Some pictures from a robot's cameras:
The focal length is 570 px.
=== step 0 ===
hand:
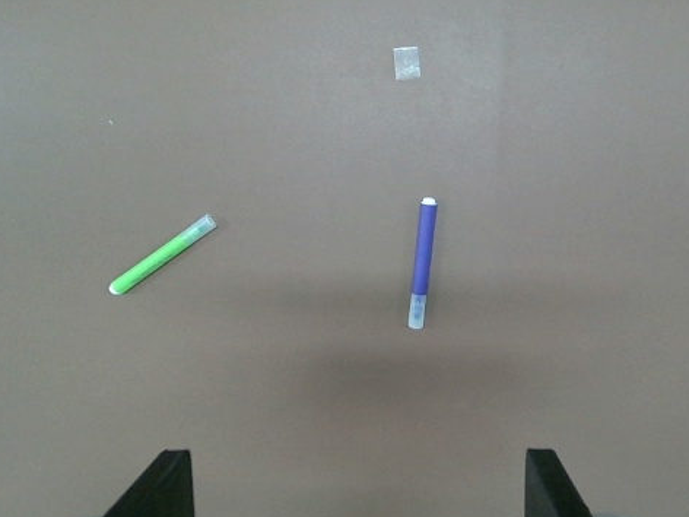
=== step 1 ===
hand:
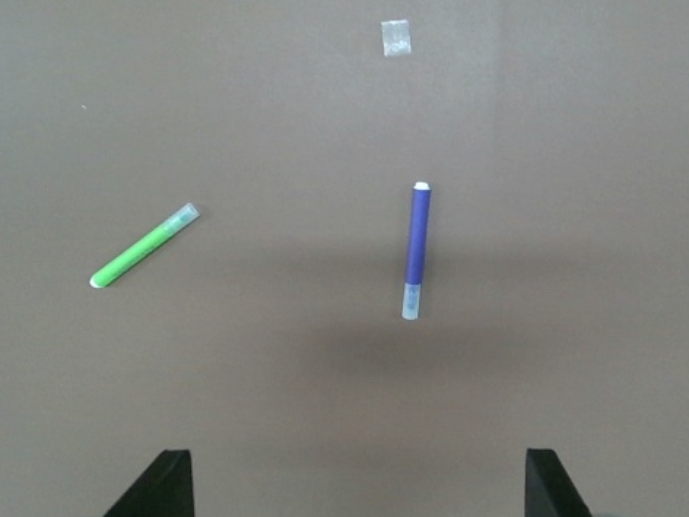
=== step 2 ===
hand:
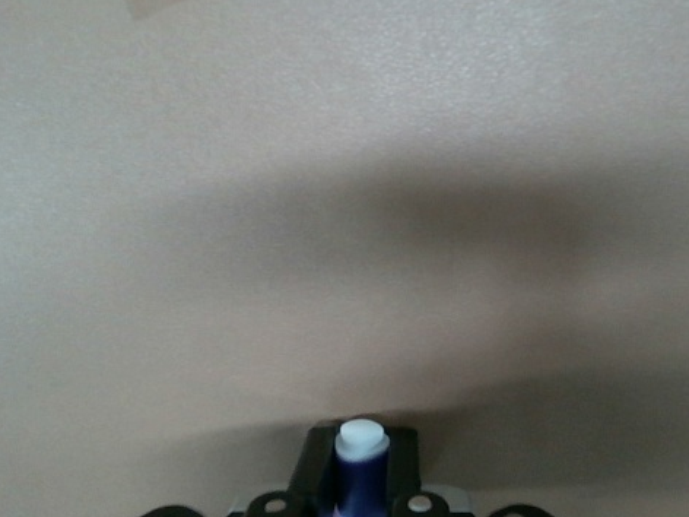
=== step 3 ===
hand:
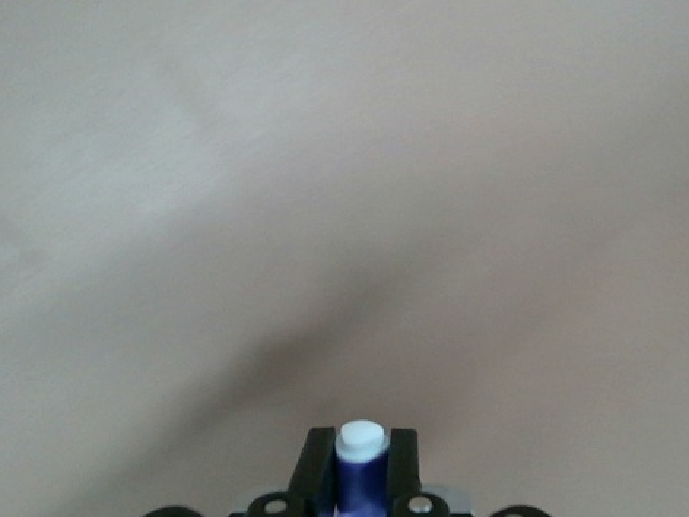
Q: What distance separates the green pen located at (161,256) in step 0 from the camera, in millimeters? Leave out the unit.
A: 598
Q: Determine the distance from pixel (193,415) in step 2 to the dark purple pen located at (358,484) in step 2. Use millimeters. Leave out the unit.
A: 54
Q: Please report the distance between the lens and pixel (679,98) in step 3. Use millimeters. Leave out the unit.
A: 276
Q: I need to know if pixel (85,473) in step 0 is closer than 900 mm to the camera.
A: Yes
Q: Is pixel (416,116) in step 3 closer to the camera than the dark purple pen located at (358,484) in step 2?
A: No
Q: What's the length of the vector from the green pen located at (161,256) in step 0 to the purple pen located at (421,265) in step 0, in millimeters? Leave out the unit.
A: 266
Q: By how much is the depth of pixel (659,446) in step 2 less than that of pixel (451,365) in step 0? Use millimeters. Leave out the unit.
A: 443
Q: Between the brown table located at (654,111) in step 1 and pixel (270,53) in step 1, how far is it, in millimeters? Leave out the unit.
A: 352
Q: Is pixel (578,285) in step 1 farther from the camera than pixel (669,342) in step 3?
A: Yes
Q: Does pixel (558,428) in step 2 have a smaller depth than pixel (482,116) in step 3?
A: Yes
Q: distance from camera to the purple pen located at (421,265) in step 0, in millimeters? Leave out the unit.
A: 558
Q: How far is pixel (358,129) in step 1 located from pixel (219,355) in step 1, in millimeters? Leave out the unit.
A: 270
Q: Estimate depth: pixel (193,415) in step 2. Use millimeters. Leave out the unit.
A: 168
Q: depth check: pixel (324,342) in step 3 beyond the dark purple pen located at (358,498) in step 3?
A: Yes
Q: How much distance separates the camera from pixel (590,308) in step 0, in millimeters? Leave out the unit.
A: 551
